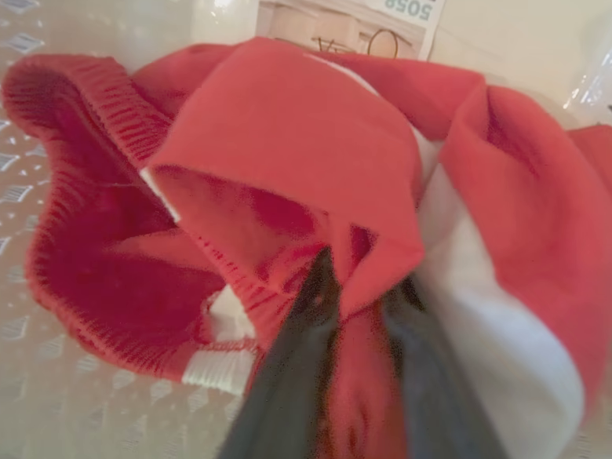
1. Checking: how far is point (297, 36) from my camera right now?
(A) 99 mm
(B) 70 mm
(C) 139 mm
(C) 139 mm
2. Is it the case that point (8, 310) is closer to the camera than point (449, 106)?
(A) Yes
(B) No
(B) No
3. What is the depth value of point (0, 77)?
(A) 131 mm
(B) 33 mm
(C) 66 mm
(A) 131 mm
